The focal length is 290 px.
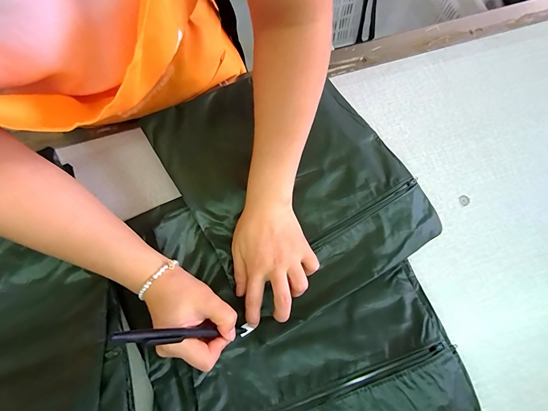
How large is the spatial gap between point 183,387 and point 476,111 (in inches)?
20.44

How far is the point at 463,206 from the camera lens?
1.256 feet

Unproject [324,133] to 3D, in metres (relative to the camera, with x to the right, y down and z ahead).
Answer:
(0.065, -0.095, 0.384)

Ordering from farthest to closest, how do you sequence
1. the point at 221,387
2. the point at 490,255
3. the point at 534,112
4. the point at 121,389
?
the point at 534,112 → the point at 490,255 → the point at 221,387 → the point at 121,389

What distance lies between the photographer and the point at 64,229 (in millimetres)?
282

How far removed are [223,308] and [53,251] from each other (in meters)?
0.176

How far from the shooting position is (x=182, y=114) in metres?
0.389

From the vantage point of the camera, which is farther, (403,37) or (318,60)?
(403,37)

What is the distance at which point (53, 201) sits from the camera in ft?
0.922

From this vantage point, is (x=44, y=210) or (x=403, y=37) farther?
(x=403, y=37)

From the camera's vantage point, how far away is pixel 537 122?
41.8cm

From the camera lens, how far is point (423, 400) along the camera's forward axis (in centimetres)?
29.2

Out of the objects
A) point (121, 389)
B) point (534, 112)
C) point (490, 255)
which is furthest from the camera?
point (534, 112)

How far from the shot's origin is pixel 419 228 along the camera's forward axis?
0.358 meters

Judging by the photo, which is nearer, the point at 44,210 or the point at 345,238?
the point at 44,210

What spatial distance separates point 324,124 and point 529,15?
0.413 meters

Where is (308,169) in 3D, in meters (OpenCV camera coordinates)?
(0.044, -0.047, 0.377)

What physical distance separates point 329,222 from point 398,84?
0.244 metres

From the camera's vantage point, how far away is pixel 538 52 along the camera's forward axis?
0.447 meters

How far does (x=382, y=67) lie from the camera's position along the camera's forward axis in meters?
0.446

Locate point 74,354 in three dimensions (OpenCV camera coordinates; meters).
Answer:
(-0.191, 0.143, 0.281)

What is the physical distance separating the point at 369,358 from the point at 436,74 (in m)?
0.409

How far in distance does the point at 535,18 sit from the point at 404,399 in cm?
60.0
